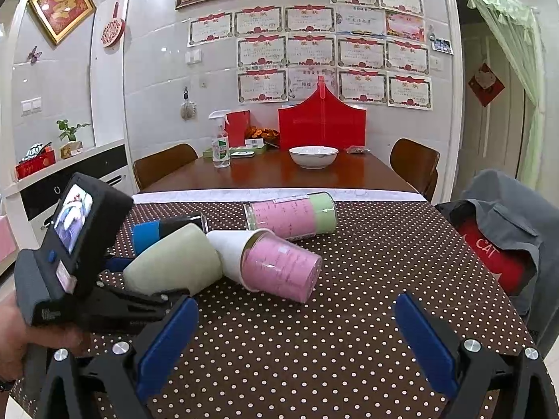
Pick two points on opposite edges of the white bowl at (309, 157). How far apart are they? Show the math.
Actual span ≈ 14.6 cm
Opposite edges: (291, 157), (335, 157)
Span in pixels = 335 - 291 = 44 px
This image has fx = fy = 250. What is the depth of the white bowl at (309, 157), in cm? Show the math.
Distance = focal length × actual span / span in pixels = 250 × 14.6 / 44 = 83.0 cm
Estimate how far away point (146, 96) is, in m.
1.190
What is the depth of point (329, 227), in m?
0.372
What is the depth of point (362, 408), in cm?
15.3
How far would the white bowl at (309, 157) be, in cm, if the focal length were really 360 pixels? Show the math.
Distance = focal length × actual span / span in pixels = 360 × 14.6 / 44 = 119.5 cm
